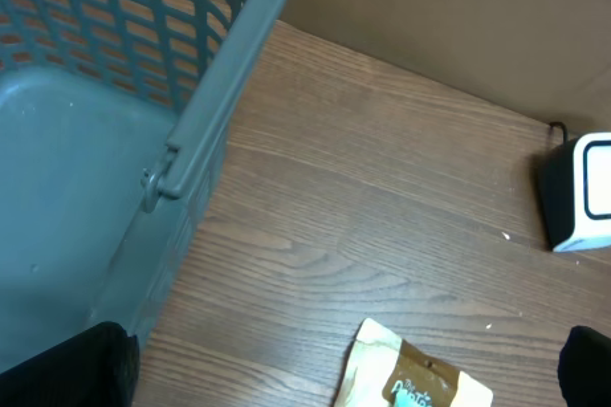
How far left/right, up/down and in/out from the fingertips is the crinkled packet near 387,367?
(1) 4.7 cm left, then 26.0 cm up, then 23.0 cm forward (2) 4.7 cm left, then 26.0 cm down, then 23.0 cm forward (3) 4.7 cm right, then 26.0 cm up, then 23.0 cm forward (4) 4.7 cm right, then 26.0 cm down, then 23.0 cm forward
4
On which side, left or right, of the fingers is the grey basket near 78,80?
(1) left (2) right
1
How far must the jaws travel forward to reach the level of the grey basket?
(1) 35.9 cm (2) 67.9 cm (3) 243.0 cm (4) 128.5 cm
1
